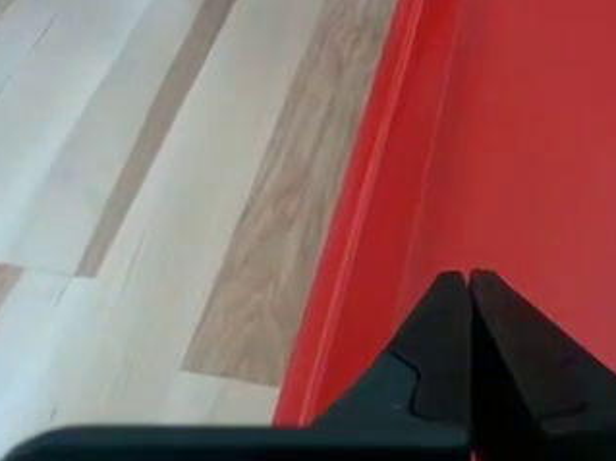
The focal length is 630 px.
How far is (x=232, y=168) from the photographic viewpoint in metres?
0.241

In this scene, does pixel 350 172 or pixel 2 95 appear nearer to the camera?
pixel 350 172

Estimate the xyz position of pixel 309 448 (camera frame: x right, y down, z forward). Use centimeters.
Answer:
(0.0, 1.2, 3.5)

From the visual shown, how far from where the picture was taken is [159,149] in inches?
10.00

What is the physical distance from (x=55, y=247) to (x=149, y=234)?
3.5 cm

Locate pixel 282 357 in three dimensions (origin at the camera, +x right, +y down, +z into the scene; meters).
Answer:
(-0.007, 0.038, 0.195)

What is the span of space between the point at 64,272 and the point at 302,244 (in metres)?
0.084

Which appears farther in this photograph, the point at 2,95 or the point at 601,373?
the point at 2,95

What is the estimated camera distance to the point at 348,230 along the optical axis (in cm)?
18.3

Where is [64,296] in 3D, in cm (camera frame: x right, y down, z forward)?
(-8.1, 2.2, 22.7)

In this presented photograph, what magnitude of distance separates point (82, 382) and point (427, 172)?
0.427ft

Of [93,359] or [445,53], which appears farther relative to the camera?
[445,53]

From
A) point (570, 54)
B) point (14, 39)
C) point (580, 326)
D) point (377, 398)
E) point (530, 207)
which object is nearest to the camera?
point (377, 398)

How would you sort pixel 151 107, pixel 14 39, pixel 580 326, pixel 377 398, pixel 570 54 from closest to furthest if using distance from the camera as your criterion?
pixel 377 398 → pixel 580 326 → pixel 570 54 → pixel 151 107 → pixel 14 39

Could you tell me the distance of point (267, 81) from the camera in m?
0.261

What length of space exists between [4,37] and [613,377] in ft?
1.072

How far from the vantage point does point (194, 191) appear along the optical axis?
0.238 metres

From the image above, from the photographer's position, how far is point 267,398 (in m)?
0.190

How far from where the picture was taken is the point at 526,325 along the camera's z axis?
80 mm

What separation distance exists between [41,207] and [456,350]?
21.4 cm

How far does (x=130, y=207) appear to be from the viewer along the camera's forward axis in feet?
0.792

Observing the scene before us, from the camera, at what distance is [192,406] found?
0.194 meters

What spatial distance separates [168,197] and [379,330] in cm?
9.9
